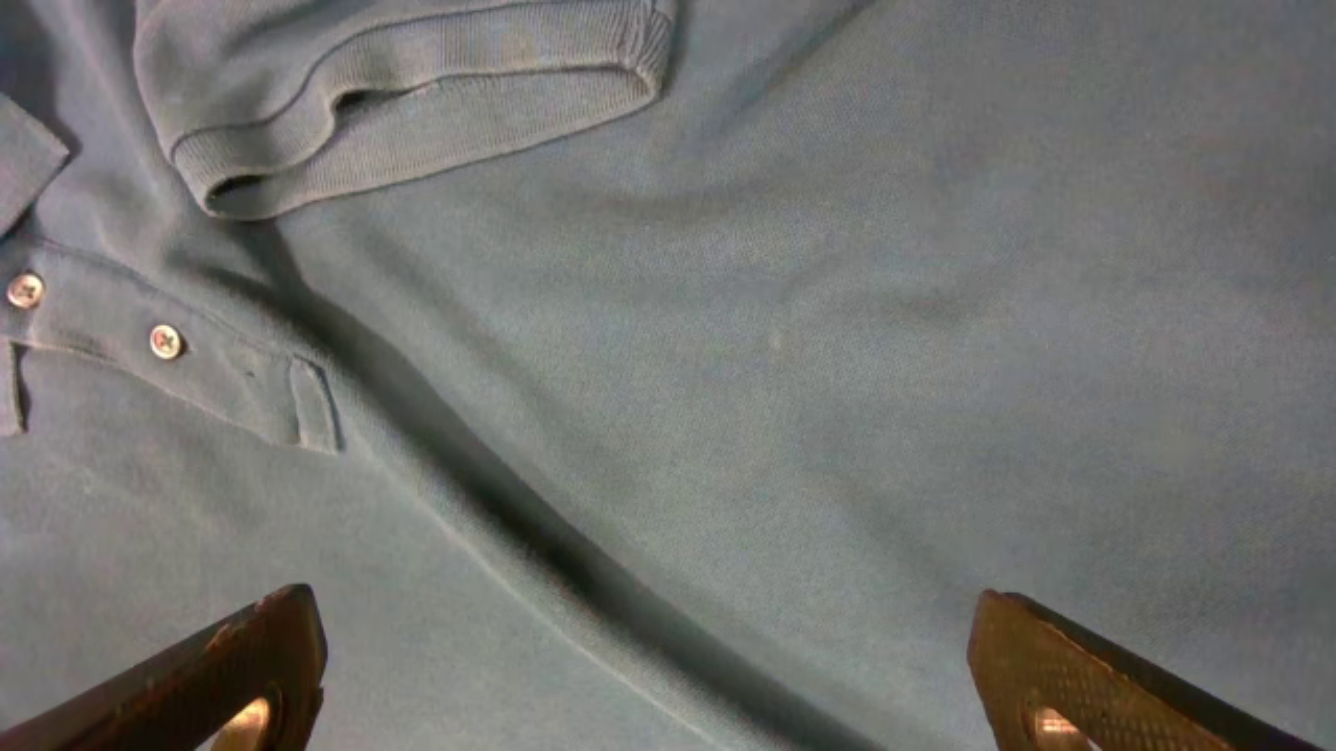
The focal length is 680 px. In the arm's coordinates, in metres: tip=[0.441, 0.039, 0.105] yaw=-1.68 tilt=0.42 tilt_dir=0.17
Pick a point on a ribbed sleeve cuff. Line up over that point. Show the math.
Ribbed sleeve cuff: at (418, 105)
Going straight down, the gripper lands at: (708, 476)
Gap right in the picture ≈ -0.095 m
Gap up in the picture ≈ 0.117 m
Picture right, in the arm's axes = (cos(yaw), sin(yaw)) = (cos(-1.68), sin(-1.68)) = (-0.109, -0.994)
Picture up, in the arm's axes = (-sin(yaw), cos(yaw)) = (0.994, -0.109)
Move = gap right × picture right + gap up × picture up = -0.095 × (-0.109, -0.994) + 0.117 × (0.994, -0.109) = (0.127, 0.082) m
Goal = tip + move = (0.441, 0.039) + (0.127, 0.082) = (0.568, 0.121) m
Length of the move = √(0.127² + 0.082²) = 0.151 m
Lined up already (within 0.02 m)? 0.151 ≥ 0.02, so no
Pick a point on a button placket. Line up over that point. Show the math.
Button placket: at (161, 341)
Going straight down, the gripper lands at: (708, 476)
Gap right in the picture ≈ -0.193 m
Gap up in the picture ≈ 0.040 m
Picture right, in the arm's axes = (cos(yaw), sin(yaw)) = (cos(-1.68), sin(-1.68)) = (-0.109, -0.994)
Picture up, in the arm's axes = (-sin(yaw), cos(yaw)) = (0.994, -0.109)
Move = gap right × picture right + gap up × picture up = -0.193 × (-0.109, -0.994) + 0.040 × (0.994, -0.109) = (0.061, 0.187) m
Goal = tip + move = (0.441, 0.039) + (0.061, 0.187) = (0.502, 0.226) m
Length of the move = √(0.061² + 0.187²) = 0.197 m
Lined up already (within 0.02 m)? 0.197 ≥ 0.02, so no
